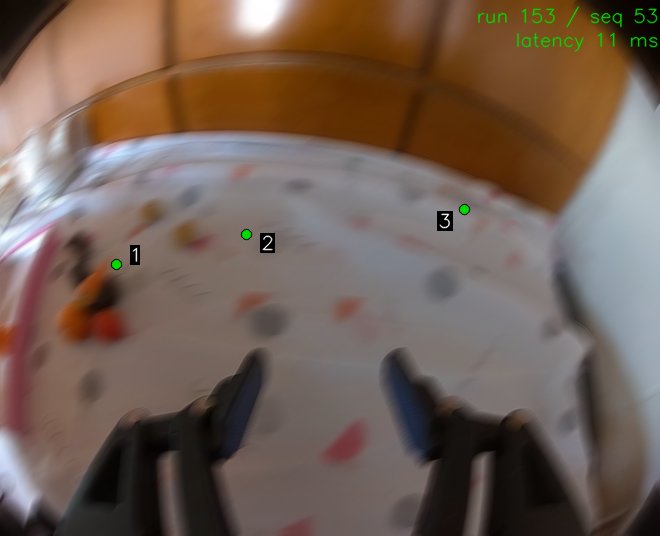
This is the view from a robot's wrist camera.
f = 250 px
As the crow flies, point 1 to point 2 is 6.3 inches.
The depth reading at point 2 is 10.2 inches.
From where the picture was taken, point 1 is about 8.5 inches away.
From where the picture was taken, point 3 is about 11.0 inches away.
